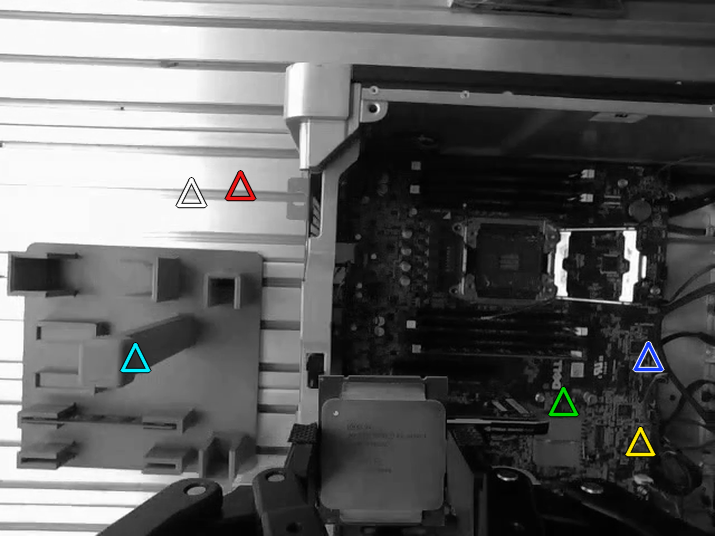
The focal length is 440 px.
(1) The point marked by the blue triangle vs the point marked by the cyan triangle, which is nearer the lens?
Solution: The point marked by the cyan triangle, I think.
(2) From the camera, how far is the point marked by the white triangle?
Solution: About 40.8 centimetres from the camera.
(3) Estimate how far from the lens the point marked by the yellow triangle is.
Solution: Roughly 40.0 centimetres.
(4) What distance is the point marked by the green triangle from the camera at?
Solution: Depth: 39.9 centimetres.
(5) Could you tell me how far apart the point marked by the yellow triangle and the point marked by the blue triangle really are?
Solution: Estimated: 7.9 centimetres.
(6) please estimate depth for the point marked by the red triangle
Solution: 40.8 centimetres.
